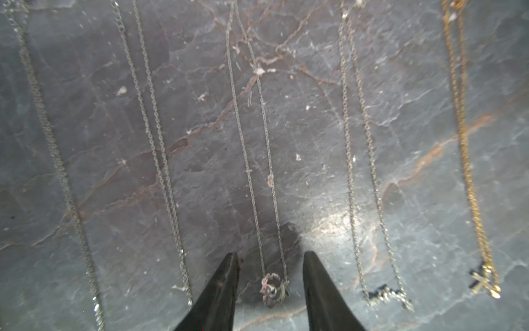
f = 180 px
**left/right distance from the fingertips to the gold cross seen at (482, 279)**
Right by 12.9 centimetres

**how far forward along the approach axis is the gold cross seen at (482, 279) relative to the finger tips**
0.6 centimetres

